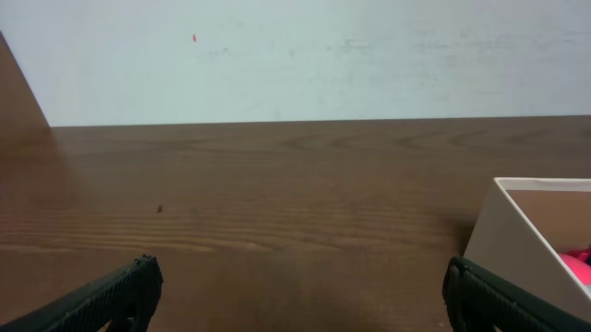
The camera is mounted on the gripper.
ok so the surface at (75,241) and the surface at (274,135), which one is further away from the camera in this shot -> The surface at (274,135)
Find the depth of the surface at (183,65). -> 55.9 centimeters
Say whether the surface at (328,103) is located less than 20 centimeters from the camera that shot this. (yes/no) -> No
